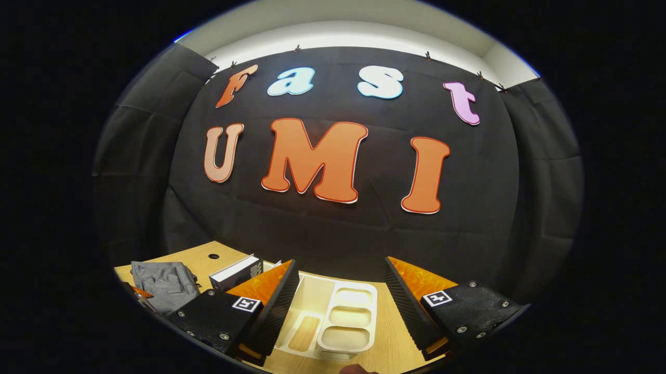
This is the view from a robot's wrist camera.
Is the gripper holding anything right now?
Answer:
No, its fingers are open with nothing gripped between them.
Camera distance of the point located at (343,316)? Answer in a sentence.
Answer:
The point located at (343,316) lies at roughly 230 mm from the camera.
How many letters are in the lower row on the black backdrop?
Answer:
Three
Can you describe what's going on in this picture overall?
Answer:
A fisheye view looks over a wooden table towards a black cloth backdrop with large colorful letters on it. A pale compartment tray sits on the table between two black and orange gripper fingers. Off to the left are a crumpled grey cloth-like item and some black and white objects.
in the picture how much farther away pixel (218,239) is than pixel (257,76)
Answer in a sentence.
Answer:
The depth of pixel (218,239) exceeds that of pixel (257,76) by 117 mm.
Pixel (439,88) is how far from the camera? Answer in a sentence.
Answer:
The image puts pixel (439,88) at a depth of 453 mm.
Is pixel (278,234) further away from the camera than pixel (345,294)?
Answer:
Yes.
